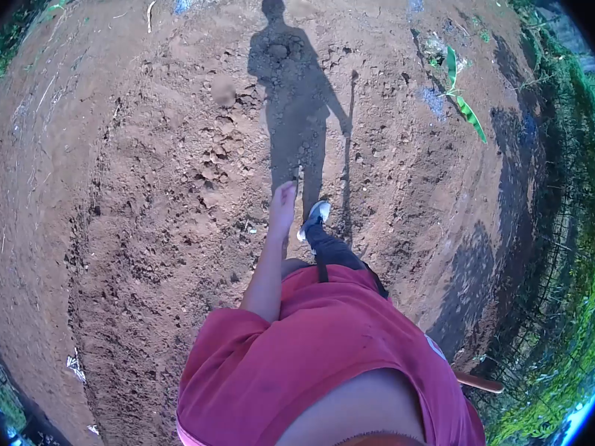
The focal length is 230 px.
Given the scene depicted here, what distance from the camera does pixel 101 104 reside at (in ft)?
3.300

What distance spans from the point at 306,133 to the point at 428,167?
3.010 feet

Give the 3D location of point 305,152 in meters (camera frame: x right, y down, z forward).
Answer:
(0.045, -0.382, 1.200)

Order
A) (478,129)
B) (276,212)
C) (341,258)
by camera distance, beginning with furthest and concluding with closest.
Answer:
(478,129) → (341,258) → (276,212)

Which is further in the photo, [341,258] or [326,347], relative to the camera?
[341,258]

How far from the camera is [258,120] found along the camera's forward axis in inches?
48.01

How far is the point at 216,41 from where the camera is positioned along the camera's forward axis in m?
1.078

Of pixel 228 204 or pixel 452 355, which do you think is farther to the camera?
pixel 452 355

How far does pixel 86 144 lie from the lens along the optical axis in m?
1.061

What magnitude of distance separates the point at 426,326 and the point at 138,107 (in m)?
2.603

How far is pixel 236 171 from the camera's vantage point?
1251mm

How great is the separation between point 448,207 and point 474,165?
0.487 m

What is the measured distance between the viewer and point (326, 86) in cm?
120.0

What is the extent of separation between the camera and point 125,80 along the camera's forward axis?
1.036 metres

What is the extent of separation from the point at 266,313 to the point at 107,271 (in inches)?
57.47

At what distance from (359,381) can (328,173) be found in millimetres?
1276

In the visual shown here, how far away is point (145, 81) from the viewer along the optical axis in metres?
0.988

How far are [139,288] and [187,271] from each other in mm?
379

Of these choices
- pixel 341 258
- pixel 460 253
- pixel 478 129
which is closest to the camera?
pixel 341 258

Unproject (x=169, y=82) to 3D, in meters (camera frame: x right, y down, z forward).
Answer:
(-0.763, -0.866, 1.038)

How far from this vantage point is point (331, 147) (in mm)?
1333

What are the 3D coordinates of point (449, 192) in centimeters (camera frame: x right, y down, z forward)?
(111.5, -22.7, 139.7)

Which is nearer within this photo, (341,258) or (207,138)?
(341,258)
